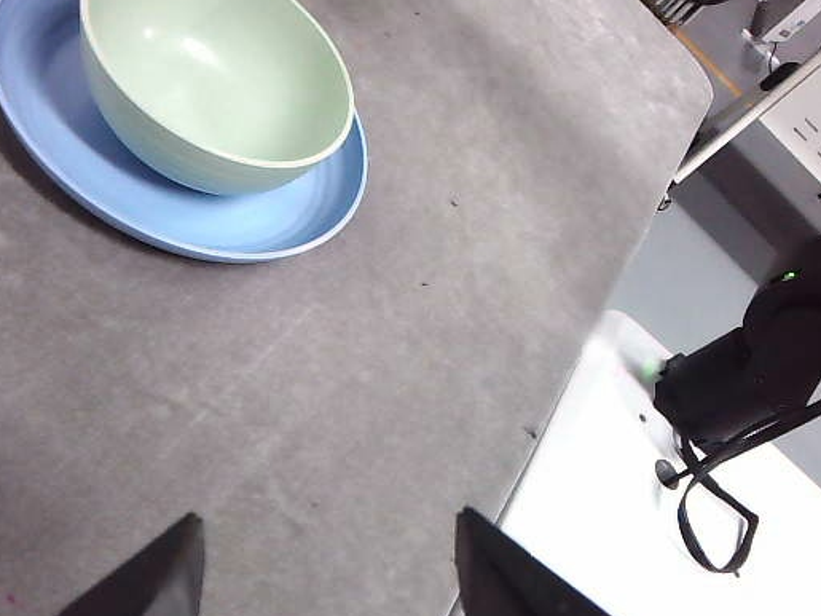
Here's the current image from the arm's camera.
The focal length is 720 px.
Prompt: What is the remaining forward travel for the fingers to reach the bowl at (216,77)?
Response: 0.334 m

Prompt: In the wrist cam view, is the blue plate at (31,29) up or down from where the gripper points, and by how much?
Response: up by 0.097 m

Prompt: tcp to the blue plate along the approach axis, how far
Response: 0.282 m

Prompt: To get my fingers lined up with the bowl, which way and how far do I move sideways?
Response: left by 0.067 m

Prompt: how far sideways is the blue plate from the tool tip
Response: left by 0.147 m

